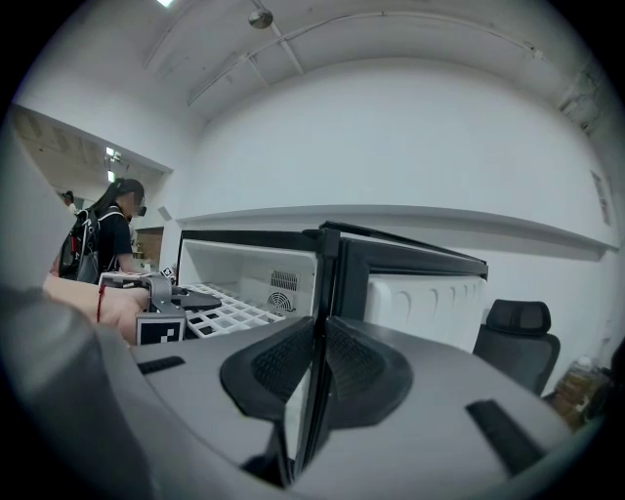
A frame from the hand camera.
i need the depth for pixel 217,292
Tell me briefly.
Approximately 31.1 cm.
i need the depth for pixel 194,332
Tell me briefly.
Approximately 14.1 cm.
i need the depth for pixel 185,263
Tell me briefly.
Approximately 30.6 cm.
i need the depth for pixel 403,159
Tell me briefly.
Approximately 63.1 cm.
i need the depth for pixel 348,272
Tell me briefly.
Approximately 10.6 cm.
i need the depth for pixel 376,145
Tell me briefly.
Approximately 68.7 cm.
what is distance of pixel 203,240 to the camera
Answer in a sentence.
The camera is 26.4 cm from pixel 203,240.
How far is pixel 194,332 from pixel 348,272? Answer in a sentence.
They're about 20.3 cm apart.
